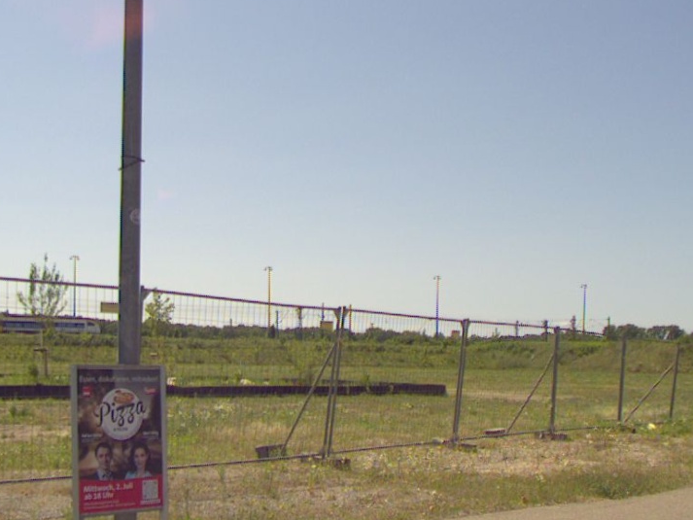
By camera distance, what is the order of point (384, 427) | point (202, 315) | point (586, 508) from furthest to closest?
point (384, 427) → point (202, 315) → point (586, 508)

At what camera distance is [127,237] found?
5936mm

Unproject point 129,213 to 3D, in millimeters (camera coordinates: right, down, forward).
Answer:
(-1302, -272, 5712)

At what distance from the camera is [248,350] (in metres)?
11.0

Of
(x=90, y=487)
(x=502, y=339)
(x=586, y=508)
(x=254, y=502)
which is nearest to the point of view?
(x=90, y=487)

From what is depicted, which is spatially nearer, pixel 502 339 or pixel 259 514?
pixel 259 514

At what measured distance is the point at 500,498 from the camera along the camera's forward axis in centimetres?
968

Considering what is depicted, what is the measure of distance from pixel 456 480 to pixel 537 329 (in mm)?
7232

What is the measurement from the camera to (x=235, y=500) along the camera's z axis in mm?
8922

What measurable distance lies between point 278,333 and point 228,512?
416 cm

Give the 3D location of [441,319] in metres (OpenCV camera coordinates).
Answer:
(1.37, 0.86, 14.60)

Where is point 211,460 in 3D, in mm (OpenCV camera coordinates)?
(-1838, 2618, 12892)

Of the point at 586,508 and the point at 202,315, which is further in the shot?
the point at 202,315

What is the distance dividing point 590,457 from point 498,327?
2.41m

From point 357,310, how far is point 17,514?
20.1 ft

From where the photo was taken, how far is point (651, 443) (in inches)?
711

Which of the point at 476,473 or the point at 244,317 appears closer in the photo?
the point at 244,317

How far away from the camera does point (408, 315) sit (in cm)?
1401

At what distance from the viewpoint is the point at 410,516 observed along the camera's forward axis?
824 cm

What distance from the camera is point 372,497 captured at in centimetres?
913

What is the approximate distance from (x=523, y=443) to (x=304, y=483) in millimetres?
7622

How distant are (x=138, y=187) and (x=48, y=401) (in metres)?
27.2

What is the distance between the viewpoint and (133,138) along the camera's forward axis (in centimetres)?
602
